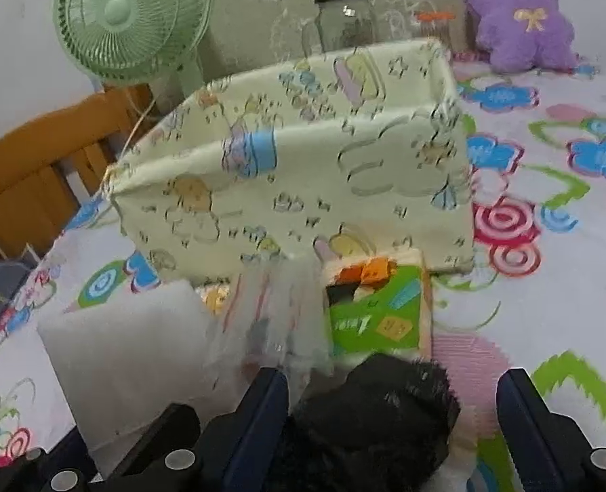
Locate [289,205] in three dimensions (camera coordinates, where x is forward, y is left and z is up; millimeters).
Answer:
(206, 7, 20)

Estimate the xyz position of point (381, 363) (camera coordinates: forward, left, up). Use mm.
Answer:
(131, -25, -38)

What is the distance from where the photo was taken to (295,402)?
0.426 feet

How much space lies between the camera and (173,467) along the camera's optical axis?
0.245 ft

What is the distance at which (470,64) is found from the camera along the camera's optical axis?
51.5cm

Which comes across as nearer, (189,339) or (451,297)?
(189,339)

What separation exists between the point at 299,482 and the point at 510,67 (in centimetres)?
52.3

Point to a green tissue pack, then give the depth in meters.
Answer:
(374, 300), 0.179 meters

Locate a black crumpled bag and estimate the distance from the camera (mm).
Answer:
(367,457), 106 mm

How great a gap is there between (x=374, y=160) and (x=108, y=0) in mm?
425

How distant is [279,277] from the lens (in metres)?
0.193

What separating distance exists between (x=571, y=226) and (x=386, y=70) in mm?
173

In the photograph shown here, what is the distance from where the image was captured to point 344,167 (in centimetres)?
18.5

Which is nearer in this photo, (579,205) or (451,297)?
(451,297)

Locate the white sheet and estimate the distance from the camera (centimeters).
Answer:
(123,341), 14.0 centimeters

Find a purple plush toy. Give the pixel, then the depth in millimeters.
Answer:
(520,9), 419 millimeters

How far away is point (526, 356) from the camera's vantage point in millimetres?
163

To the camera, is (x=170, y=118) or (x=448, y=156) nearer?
(x=448, y=156)

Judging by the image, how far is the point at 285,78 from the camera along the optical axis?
31.0cm

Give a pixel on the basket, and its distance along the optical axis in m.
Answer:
(293, 172), 0.192 m

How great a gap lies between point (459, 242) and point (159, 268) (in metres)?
0.177

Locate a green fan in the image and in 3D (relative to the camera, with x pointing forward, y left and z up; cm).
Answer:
[130,9], at (40.0, 21.4, 27.0)

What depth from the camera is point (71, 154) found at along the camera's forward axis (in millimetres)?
766
